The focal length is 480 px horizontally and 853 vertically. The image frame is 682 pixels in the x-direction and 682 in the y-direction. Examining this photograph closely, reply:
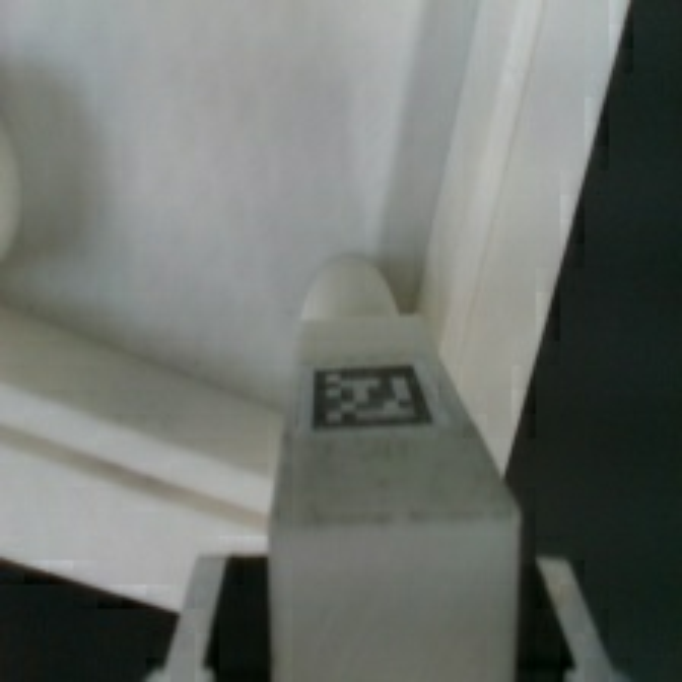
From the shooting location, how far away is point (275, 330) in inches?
5.99

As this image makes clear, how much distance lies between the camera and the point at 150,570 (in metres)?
0.14

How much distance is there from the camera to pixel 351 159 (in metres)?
0.14

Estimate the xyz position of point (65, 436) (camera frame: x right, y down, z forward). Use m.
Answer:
(-0.074, 0.015, 0.127)

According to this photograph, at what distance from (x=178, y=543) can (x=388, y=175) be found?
0.09 m

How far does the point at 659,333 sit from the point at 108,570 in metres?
0.18

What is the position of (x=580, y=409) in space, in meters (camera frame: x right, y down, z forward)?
(0.083, 0.015, 0.171)

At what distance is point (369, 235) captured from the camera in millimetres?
149

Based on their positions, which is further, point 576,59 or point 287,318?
point 287,318

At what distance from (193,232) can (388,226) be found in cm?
5.9

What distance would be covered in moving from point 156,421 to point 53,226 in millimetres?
45

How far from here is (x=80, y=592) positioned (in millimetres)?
167

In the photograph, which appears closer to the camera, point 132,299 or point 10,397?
point 10,397

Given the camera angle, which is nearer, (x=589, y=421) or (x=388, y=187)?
(x=388, y=187)

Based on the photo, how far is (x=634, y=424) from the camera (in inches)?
6.88

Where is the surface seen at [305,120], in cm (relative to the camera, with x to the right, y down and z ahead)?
(-1.2, -3.5, 14.0)

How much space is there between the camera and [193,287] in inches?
5.78

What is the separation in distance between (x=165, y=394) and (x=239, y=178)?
4.2cm

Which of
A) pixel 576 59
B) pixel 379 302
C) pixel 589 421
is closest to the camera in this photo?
pixel 576 59

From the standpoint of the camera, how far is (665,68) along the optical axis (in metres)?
0.15

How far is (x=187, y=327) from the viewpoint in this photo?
0.490ft

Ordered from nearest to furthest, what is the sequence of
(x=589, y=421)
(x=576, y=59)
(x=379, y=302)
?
(x=576, y=59), (x=379, y=302), (x=589, y=421)
